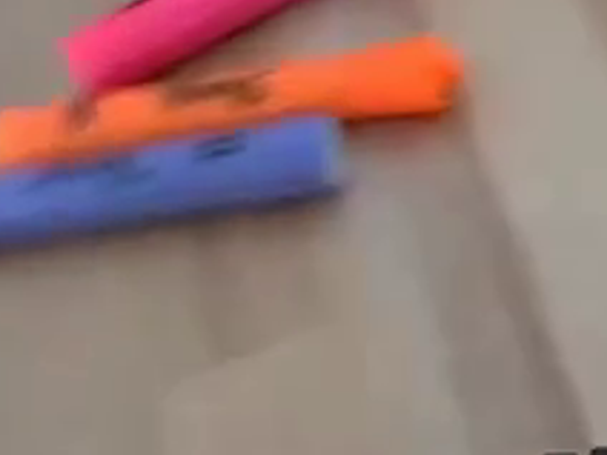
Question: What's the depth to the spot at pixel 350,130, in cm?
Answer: 24.0 cm

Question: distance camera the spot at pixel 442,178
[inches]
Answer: 8.8 in

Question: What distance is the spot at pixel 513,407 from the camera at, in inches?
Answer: 7.6 in

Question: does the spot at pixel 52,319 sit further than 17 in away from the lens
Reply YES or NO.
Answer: NO

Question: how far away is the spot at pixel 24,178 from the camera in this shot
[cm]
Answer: 24.4 cm

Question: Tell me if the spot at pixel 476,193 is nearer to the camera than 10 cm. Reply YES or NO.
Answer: NO

